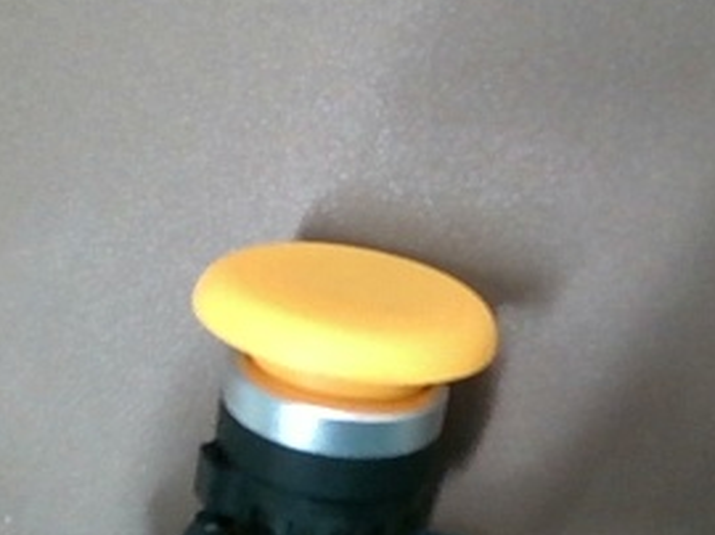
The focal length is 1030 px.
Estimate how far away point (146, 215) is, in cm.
15.7
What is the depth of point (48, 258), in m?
0.163
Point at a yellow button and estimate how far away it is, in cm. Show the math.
Pixel: (353, 324)
Opposite edges: (193, 297), (494, 347)
Span in the image = sqrt((494 - 193)^2 + (347 - 297)^2) = 305 px
Actual span ≈ 3.4 cm
Distance = focal length * actual span / span in the image = 1030 * 3.4 / 305 = 11.5 cm
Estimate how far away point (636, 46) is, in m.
0.136
